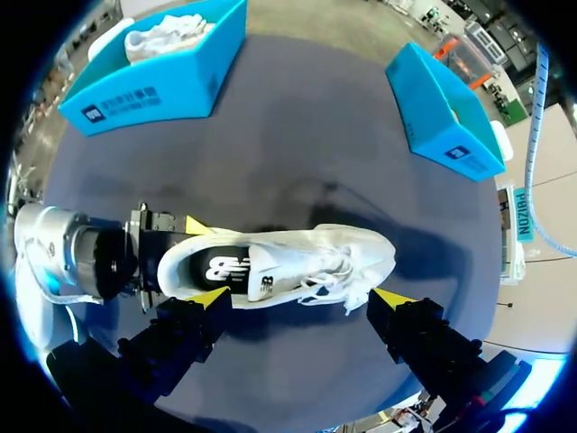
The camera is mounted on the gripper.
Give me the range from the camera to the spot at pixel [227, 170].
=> 258 mm.
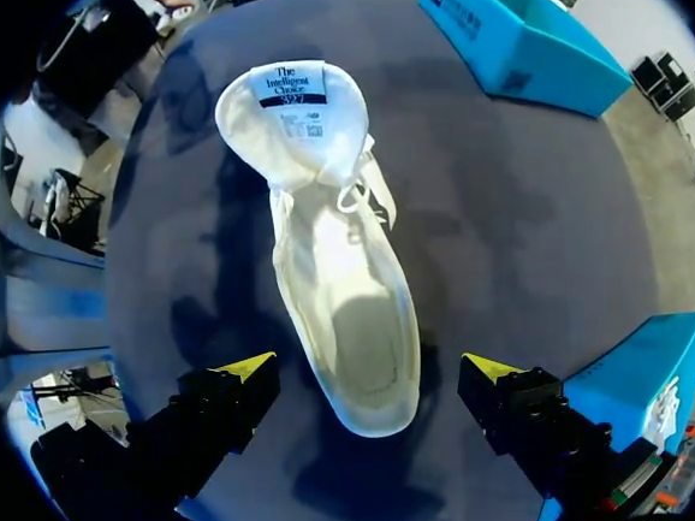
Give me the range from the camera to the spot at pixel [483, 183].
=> 249 mm.
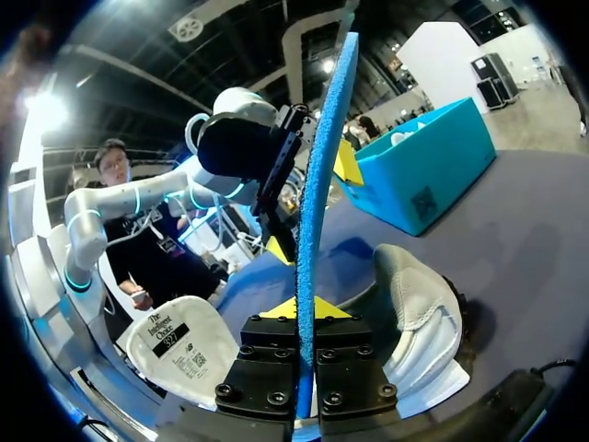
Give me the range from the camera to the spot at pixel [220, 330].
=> 120 mm.
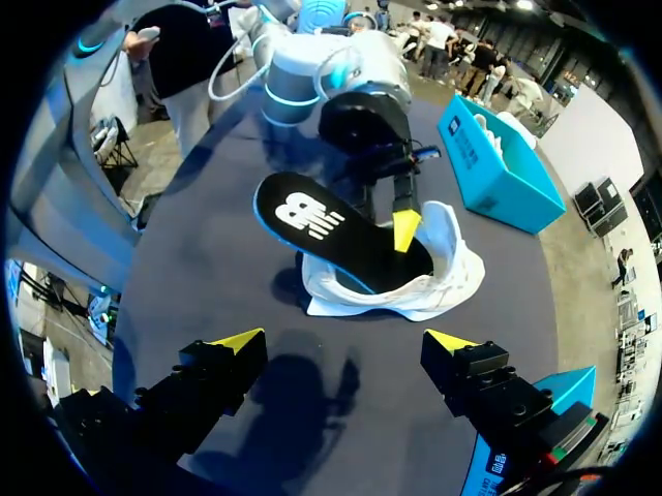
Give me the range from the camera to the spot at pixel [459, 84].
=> 3326 mm.
